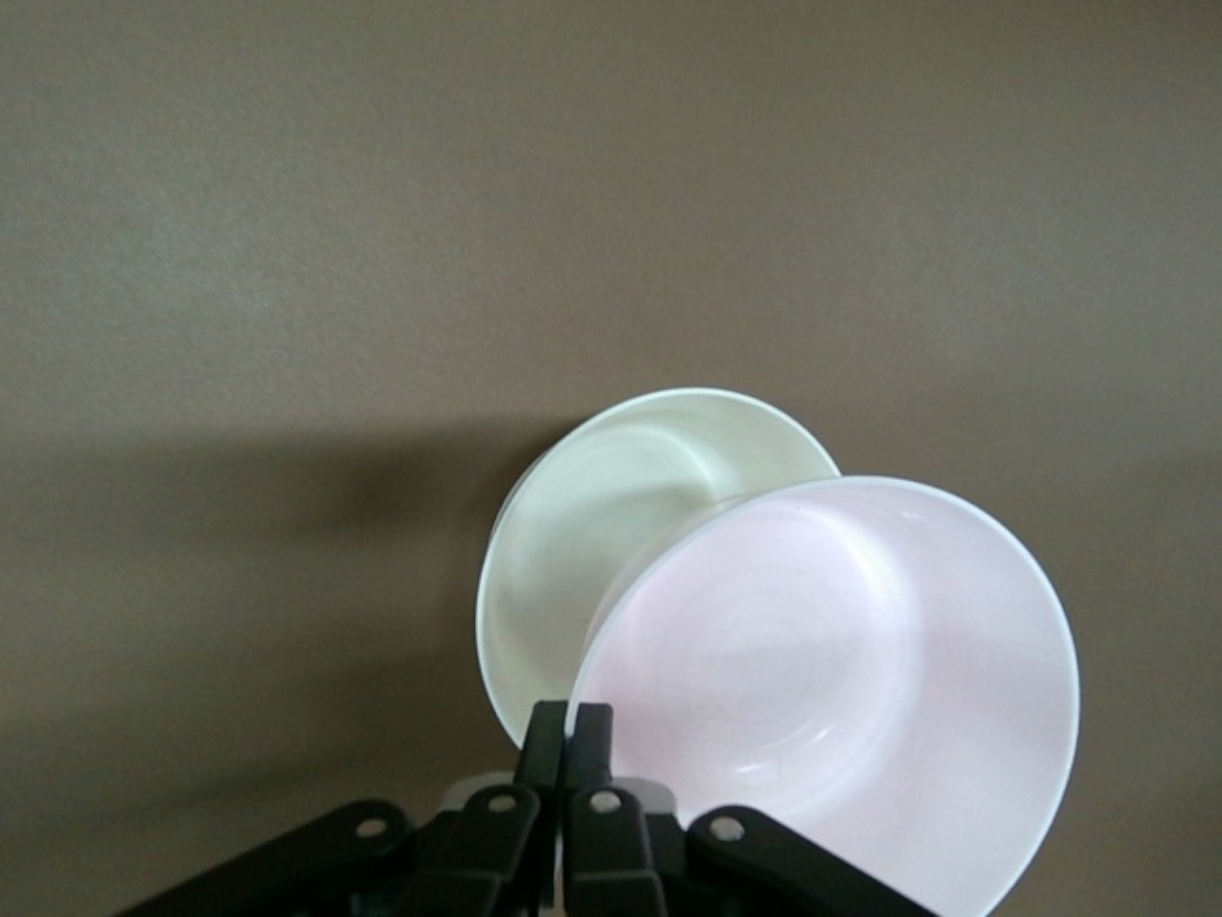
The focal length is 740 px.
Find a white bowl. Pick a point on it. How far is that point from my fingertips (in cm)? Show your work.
Where the fingertips would meet: at (570, 746), depth ≈ 16.4 cm
White bowl: at (583, 547), depth ≈ 24.0 cm
Ahead = object depth − fingertip depth = 24.0 − 16.4 = 7.6 cm
Right of the fingertips ≈ -0.1 cm
Down from the fingertips ≈ -3.6 cm
Total distance = √(ahead² + right² + down²) = √(7.6² + (-0.1)² + (-3.6)²) = 8.4 cm
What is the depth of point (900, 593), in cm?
18.9
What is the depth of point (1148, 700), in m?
0.370
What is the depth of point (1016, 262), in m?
0.295
